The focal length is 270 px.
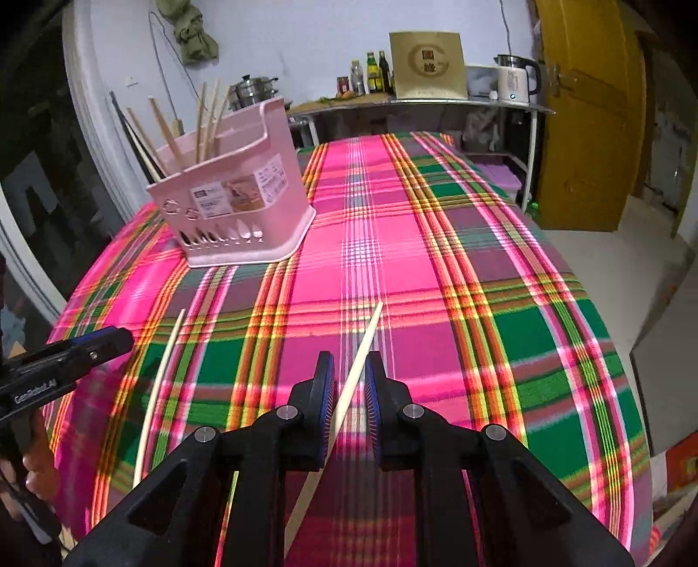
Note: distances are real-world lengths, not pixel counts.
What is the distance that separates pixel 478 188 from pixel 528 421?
0.257 m

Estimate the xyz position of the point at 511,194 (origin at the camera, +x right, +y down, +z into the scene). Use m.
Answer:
(0.788, -0.472, 1.051)

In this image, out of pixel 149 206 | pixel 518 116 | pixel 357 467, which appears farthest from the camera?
pixel 518 116

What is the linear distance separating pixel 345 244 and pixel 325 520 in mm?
210

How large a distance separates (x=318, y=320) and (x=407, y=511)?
5.26 inches

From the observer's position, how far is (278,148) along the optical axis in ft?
0.674

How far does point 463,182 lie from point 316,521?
1.144 ft

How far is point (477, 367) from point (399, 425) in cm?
8.8

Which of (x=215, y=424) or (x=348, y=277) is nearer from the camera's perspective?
(x=215, y=424)

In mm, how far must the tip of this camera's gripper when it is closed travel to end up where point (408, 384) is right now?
38

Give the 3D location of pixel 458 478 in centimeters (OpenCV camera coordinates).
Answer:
(2.6, 4.4, 4.9)

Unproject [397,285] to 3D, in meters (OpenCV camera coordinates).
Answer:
(0.036, -0.005, 0.193)

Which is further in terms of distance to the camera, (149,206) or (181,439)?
(149,206)

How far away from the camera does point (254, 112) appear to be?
0.220 meters

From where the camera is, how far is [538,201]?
109.4 centimetres

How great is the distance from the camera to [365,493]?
104 millimetres

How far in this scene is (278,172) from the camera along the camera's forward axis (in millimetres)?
212

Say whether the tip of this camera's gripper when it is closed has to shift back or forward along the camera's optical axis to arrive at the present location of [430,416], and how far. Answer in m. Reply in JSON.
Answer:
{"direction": "back", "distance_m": 0.056}

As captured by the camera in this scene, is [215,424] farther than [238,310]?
No

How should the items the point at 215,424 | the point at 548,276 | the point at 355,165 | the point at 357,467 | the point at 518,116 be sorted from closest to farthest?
the point at 357,467
the point at 215,424
the point at 548,276
the point at 355,165
the point at 518,116

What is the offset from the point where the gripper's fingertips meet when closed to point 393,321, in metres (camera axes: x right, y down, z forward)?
(0.029, -0.018, 0.043)

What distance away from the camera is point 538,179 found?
3.357 feet

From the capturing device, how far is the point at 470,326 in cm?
15.8

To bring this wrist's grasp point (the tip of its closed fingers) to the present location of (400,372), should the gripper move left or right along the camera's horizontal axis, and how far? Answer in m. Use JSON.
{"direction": "right", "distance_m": 0.029}

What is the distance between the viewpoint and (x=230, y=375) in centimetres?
16.4

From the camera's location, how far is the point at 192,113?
1066mm

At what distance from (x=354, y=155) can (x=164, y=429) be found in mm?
466
